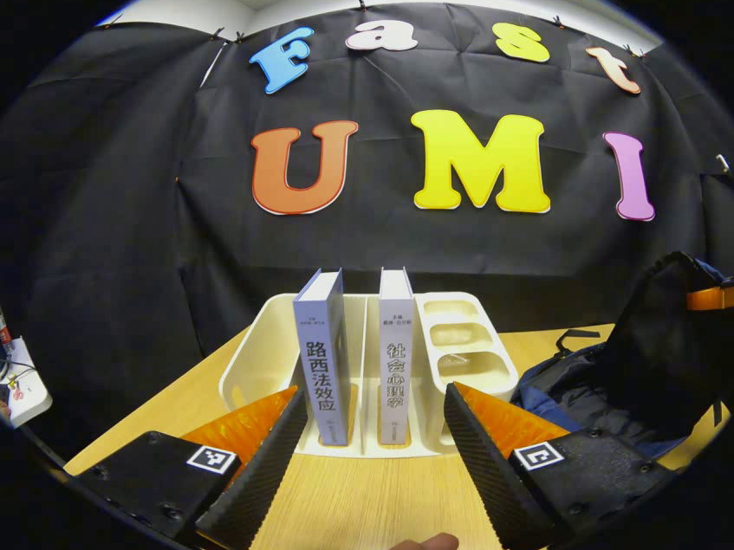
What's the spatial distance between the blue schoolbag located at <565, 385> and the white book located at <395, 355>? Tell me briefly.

Straight line: 32 centimetres.

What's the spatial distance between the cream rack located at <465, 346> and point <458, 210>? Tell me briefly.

Straight line: 42 centimetres.

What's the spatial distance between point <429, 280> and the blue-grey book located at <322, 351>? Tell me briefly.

Straight line: 43 centimetres.

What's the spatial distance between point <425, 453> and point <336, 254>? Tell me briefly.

Straight line: 52 centimetres.

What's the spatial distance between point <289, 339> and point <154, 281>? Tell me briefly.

Straight line: 53 centimetres.

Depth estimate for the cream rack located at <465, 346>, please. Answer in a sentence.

The camera is 32 centimetres from the cream rack located at <465, 346>.

